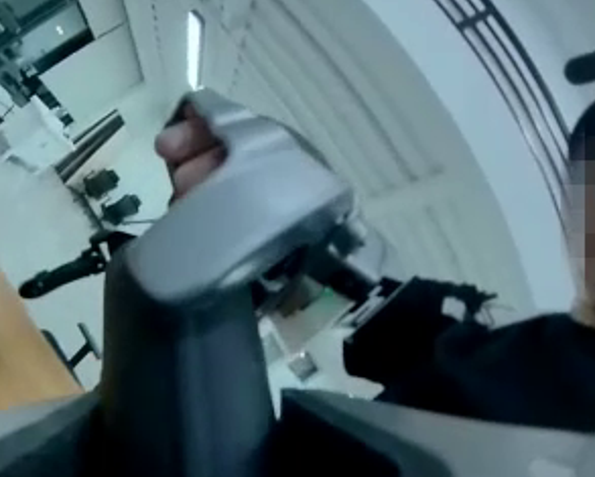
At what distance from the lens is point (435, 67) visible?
4.681 feet

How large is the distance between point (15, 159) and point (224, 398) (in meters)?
4.087

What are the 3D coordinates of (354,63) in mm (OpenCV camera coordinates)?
(398, -1053, 1823)

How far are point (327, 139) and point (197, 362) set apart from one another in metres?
2.592

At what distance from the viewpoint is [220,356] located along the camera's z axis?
0.294 ft

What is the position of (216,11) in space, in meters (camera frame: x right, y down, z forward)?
(-0.571, -2.028, 2.305)

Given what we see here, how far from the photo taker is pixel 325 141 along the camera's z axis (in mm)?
2558

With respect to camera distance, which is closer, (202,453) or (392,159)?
(202,453)

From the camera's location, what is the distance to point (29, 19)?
2.135 meters

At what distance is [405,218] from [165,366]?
239.8 centimetres

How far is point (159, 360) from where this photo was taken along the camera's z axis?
8.1cm

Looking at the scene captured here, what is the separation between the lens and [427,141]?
173.3 centimetres

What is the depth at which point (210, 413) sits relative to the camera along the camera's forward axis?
7.9 centimetres

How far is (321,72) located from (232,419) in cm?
233.1

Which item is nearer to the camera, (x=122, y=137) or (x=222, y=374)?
(x=222, y=374)

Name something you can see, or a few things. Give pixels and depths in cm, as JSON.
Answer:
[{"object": "case", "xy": [204, 398], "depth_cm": 8.0}]

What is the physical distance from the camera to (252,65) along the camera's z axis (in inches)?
100.08
